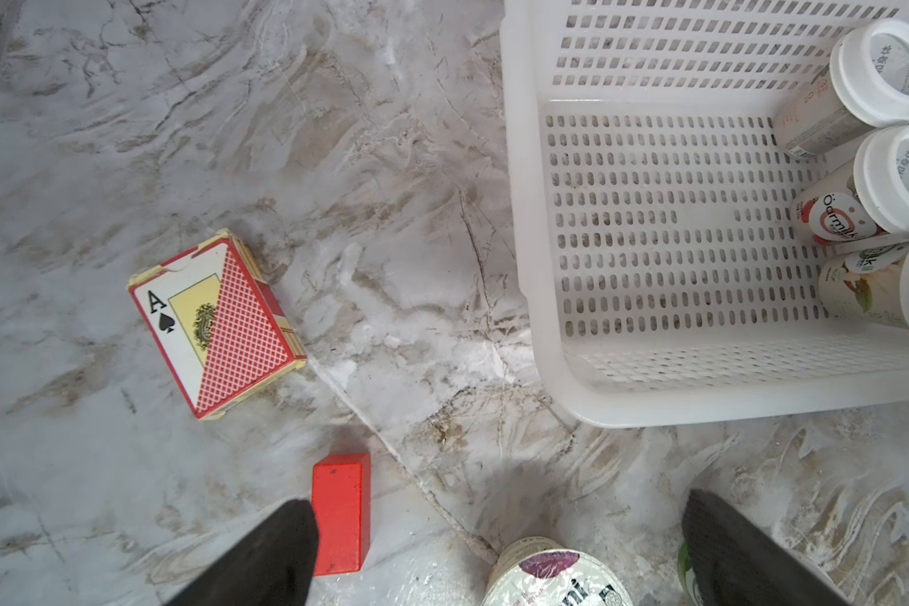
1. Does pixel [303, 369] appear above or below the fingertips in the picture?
Above
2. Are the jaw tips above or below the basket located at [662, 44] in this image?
Below
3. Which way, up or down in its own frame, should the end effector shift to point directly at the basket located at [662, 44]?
Up
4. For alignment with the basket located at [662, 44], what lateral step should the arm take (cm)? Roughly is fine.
Right by 12 cm
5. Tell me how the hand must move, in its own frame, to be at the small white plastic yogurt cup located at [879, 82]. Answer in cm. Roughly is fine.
Right by 23 cm, up by 9 cm, forward by 21 cm
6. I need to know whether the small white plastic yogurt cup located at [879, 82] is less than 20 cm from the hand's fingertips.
No
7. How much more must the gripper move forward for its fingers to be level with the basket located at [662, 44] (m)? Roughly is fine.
0.26 m
